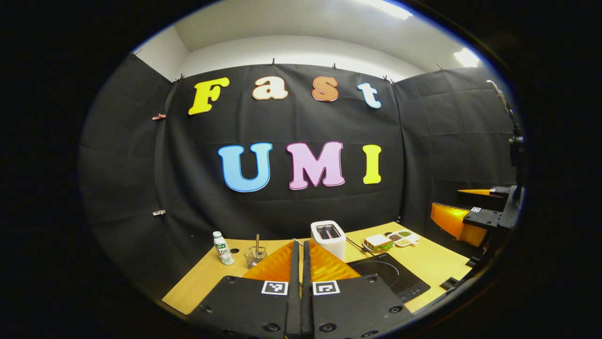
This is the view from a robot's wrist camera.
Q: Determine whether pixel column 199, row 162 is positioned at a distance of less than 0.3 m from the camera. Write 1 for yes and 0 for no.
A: 0
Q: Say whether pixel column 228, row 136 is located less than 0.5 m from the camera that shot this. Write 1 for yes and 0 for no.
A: 0
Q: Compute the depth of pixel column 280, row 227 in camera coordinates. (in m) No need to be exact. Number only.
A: 0.90
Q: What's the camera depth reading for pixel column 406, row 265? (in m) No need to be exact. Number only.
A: 0.36
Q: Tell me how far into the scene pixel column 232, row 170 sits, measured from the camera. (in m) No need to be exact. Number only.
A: 0.85
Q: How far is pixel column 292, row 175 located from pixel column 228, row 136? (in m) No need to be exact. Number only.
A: 0.49
